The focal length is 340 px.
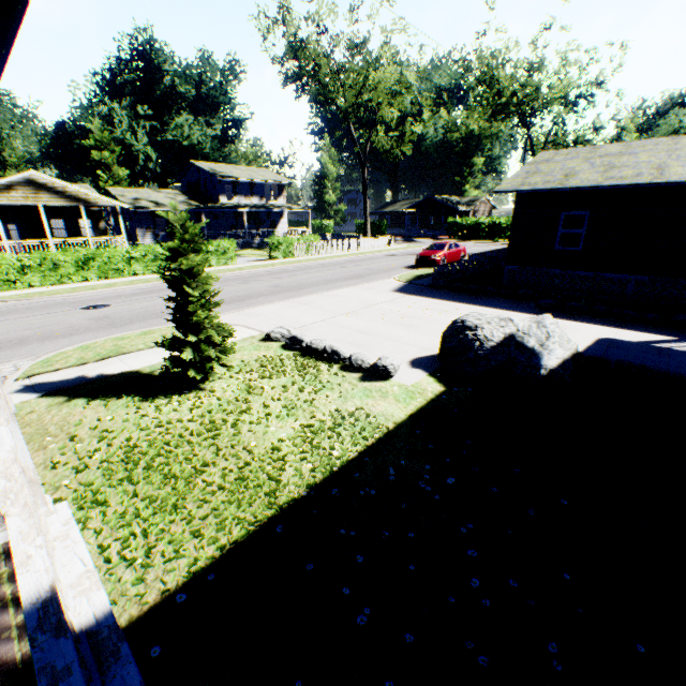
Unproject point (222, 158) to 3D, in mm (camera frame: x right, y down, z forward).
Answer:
(-19633, -30103, 55844)

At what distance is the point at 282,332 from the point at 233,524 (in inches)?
257

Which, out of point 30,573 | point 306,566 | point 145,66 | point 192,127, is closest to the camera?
point 30,573

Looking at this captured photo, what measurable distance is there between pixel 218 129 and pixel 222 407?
2377 inches

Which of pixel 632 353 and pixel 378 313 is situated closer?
pixel 632 353

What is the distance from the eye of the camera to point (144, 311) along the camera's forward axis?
1366 cm

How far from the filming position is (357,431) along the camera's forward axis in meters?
5.83

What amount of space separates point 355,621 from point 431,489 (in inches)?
72.7

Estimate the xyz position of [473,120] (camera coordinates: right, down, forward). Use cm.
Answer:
(2817, -4811, 7419)

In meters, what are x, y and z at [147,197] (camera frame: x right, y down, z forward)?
(-21.73, -16.13, 38.09)

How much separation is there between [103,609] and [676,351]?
12.6m

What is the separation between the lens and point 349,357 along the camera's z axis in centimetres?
827

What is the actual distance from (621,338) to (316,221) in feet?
215

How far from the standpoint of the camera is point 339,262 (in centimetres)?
2806

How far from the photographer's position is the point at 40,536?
5.23 ft

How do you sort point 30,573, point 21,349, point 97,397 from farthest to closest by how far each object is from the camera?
point 21,349 > point 97,397 > point 30,573

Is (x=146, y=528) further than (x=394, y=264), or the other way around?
(x=394, y=264)

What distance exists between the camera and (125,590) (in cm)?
342

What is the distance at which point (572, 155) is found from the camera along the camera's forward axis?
673 inches

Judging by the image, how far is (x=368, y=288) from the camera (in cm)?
1717

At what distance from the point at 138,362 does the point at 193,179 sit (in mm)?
45091

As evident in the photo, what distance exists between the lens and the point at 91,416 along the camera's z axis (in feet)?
21.1

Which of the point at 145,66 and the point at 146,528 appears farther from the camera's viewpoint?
the point at 145,66
